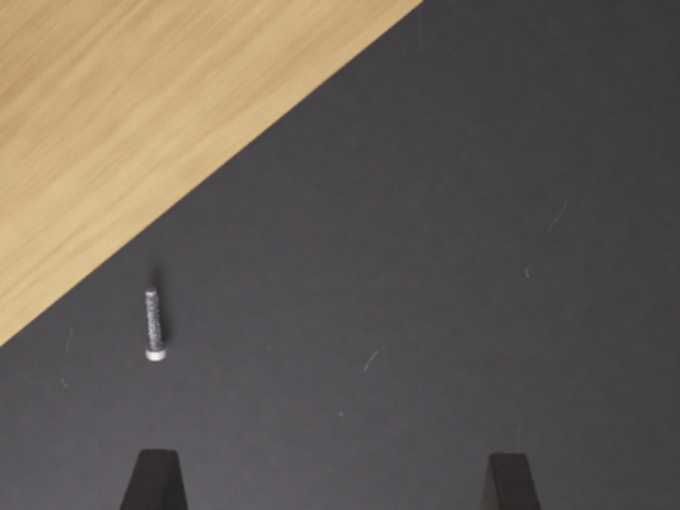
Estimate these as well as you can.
What's the z-distance of the spot at pixel (197, 428) from the camera?
28.4 centimeters, roughly.
What's the z-distance of the bolt @ (156, 342) from the camera?
25.2 centimeters, roughly.
What's the z-distance of the spot at pixel (87, 94) from the camera?
20.7 centimeters, roughly.
What's the z-distance of the spot at pixel (446, 155) from the camera?
21.7 centimeters, roughly.
What's the z-distance of the spot at pixel (350, 38) from the camera?
19.7 centimeters, roughly.
What's the z-distance of the spot at pixel (655, 184) from the camera?
22.2 centimeters, roughly.
